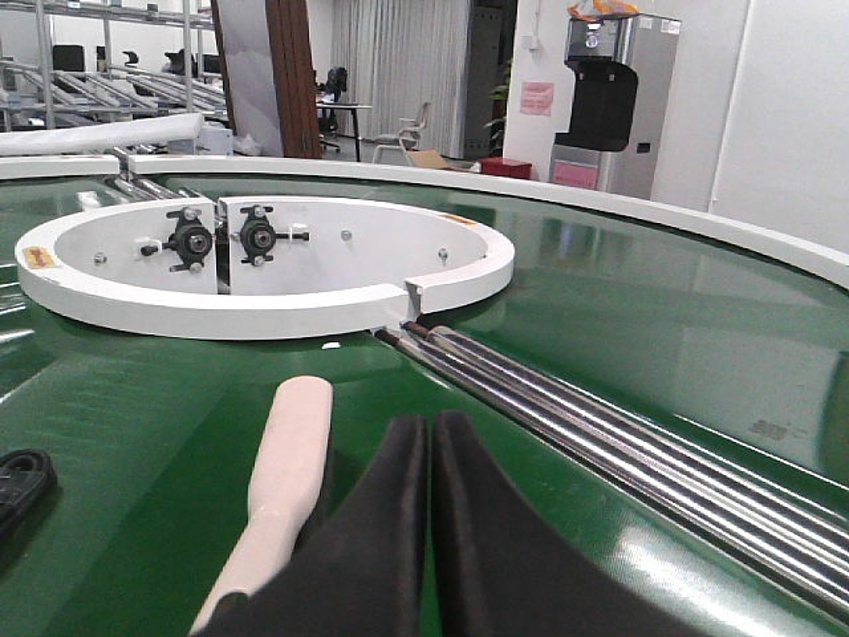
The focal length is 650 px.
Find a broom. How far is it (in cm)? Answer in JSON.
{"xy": [285, 465], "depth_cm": 34.4}
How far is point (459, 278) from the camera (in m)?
0.751
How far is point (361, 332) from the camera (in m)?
0.674
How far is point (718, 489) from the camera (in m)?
0.451
